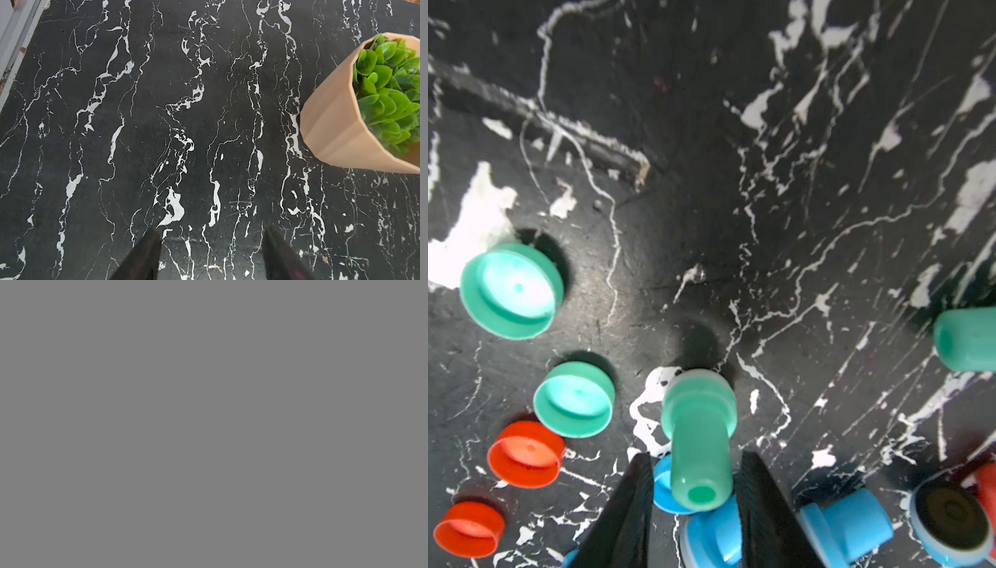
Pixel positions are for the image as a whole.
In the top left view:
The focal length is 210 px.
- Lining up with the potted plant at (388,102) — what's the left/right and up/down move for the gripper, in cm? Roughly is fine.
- Right by 16cm, then up by 2cm.
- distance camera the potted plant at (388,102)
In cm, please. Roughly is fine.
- Approximately 19cm.
